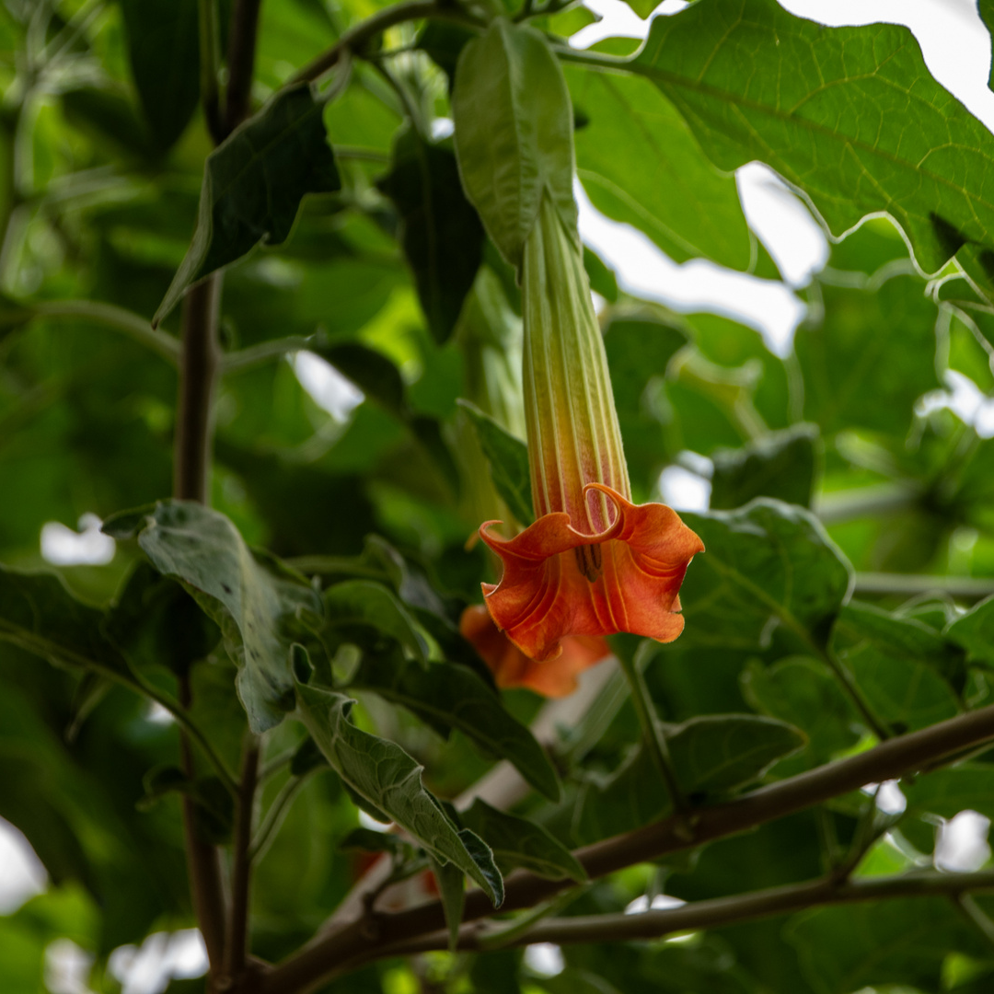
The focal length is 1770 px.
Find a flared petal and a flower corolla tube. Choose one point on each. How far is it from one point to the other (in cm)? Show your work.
Flared petal: pixel (592, 577), depth ~ 63.9 cm
Flower corolla tube: pixel (580, 480), depth ~ 64.5 cm
Offset in the image plane ~ 3.5 cm
Depth offset = 64.5 - 63.9 = 0.6 cm
Straight-line distance = sqrt(offset in the image plane**2 + depth offset**2) = sqrt(3.5**2 + 0.6**2) = 3.6 cm
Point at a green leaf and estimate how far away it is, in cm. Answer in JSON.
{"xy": [11, 606], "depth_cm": 71.9}
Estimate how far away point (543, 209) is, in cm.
69.6
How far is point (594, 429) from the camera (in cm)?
65.5
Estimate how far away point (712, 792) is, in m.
0.74
